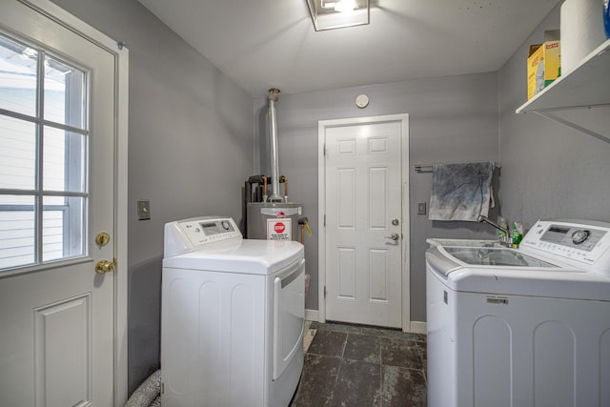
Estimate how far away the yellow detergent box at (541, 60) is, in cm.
101.9
